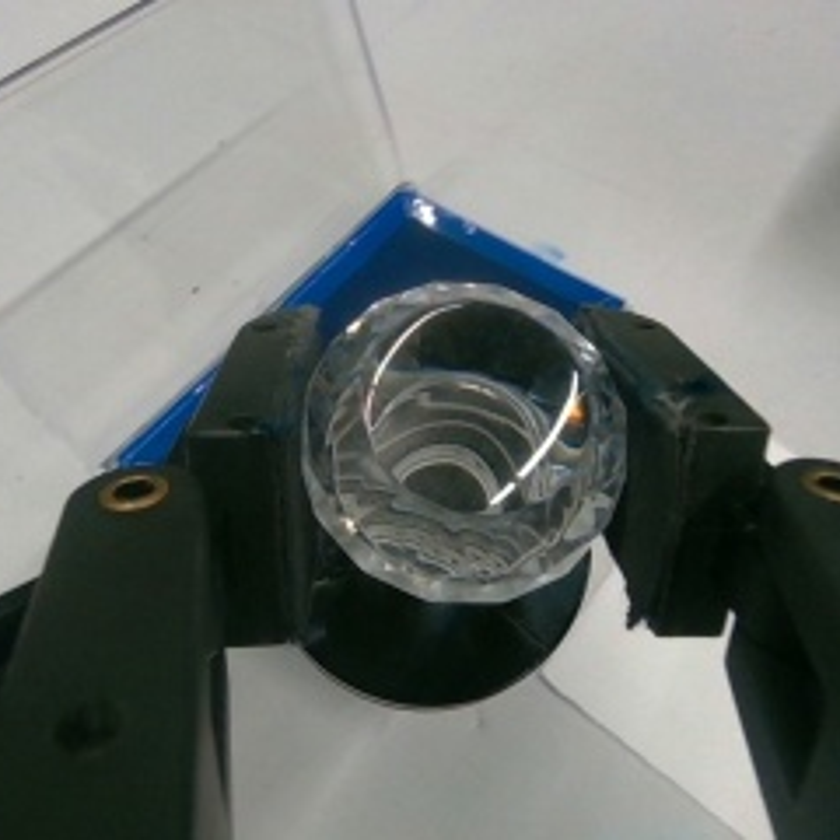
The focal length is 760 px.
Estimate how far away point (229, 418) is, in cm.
8.3
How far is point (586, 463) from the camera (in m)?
0.10
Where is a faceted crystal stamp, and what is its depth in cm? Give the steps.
Pixel: (463, 439)
Endpoints: (463, 285), (463, 603)
Size in the image = 603 − 285 = 318 px
Actual size ≈ 4.1 cm
Distance = focal length × actual size / size in the image = 760 × 4.1 / 318 = 9.8 cm
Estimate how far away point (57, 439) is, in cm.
21.1
